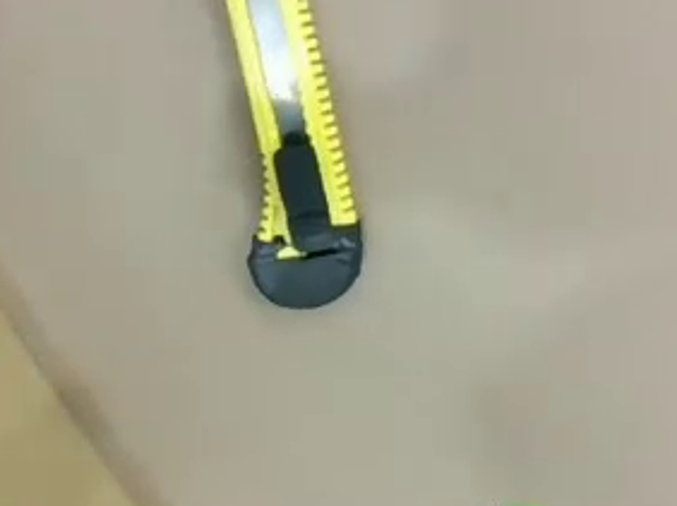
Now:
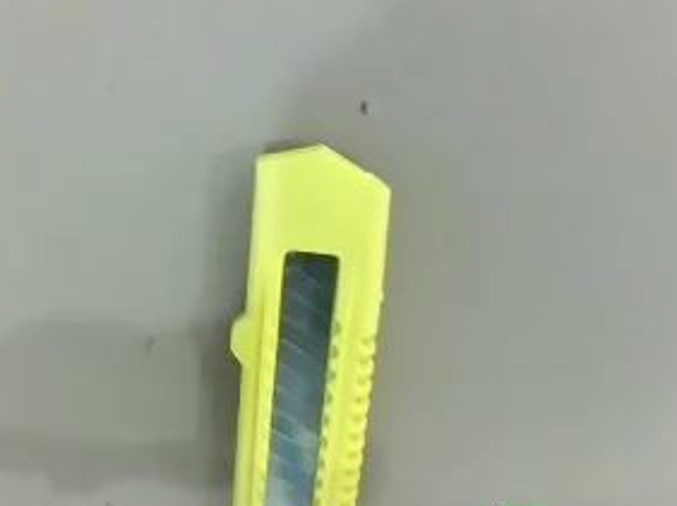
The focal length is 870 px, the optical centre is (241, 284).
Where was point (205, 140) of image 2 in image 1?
out of view
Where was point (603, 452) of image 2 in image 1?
out of view
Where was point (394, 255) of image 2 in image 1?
out of view
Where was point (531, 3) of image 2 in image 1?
out of view
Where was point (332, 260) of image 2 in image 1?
out of view
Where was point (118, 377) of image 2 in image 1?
[162, 26]
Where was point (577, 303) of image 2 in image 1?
out of view
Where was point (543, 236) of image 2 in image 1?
out of view
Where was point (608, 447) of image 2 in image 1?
out of view
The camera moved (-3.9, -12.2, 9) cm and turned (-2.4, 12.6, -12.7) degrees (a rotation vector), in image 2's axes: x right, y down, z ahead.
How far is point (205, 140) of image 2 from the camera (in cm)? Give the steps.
Same point in image 1: out of view, so can't triangulate
Estimated depth ~ 14.8 cm
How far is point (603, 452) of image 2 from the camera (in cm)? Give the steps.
Same point in image 1: out of view, so can't triangulate
Estimated depth ~ 16.6 cm
